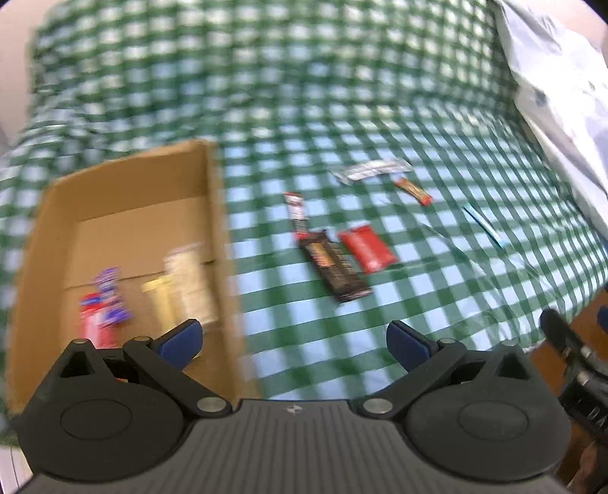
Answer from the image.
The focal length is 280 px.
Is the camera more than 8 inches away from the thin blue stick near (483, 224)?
Yes
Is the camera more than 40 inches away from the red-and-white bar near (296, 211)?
No
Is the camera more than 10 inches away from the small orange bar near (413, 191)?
Yes
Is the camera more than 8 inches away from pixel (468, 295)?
Yes
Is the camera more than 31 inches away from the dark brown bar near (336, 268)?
No
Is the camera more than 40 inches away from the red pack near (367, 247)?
No
